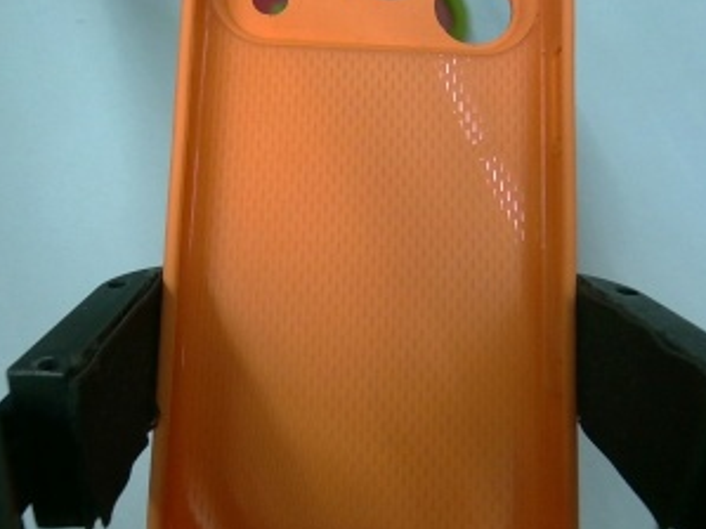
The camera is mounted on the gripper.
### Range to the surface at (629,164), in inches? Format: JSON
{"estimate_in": 7.1}

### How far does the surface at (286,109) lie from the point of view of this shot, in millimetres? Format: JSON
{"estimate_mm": 91}

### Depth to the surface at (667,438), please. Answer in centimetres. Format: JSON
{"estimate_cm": 6.5}

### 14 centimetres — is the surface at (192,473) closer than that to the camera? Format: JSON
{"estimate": true}

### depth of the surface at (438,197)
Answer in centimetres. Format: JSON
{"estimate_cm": 9.2}

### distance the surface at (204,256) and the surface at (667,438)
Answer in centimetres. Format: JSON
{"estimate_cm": 7.1}

